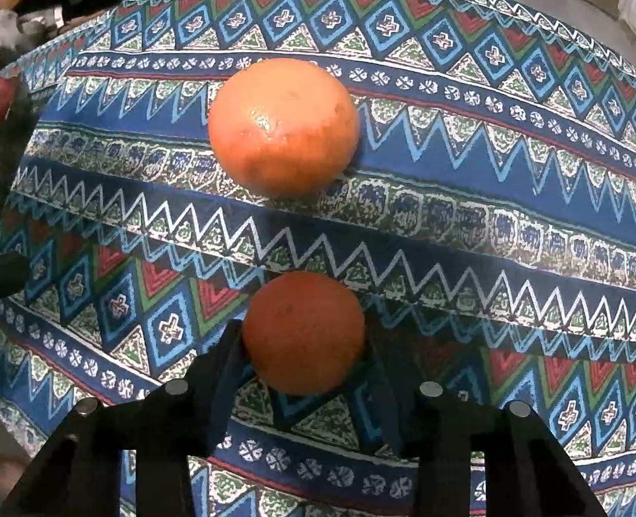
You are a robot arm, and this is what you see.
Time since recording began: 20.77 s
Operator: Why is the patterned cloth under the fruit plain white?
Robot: The cloth isn't plain white; it is mostly blue with a colourful geometric pattern.
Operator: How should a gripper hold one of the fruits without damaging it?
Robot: Gently, around its sides
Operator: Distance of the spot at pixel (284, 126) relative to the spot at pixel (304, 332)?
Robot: 7.2 cm
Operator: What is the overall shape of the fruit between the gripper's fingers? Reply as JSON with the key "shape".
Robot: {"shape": "round"}
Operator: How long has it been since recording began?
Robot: 20.77 s
